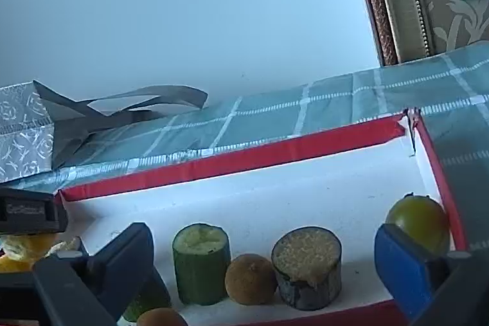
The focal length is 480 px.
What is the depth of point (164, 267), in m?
0.31
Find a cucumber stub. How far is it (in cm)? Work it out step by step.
Position in the image: (200, 246)
Endpoints: (175, 267), (230, 261)
Size in pixels = √((230 - 175)² + (267 - 261)²) = 55 px
Actual size ≈ 3.1 cm
Depth = focal length · actual size / size in pixels = 480 · 3.1 / 55 = 27.1 cm
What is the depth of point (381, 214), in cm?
29.5
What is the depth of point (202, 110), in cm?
63.5
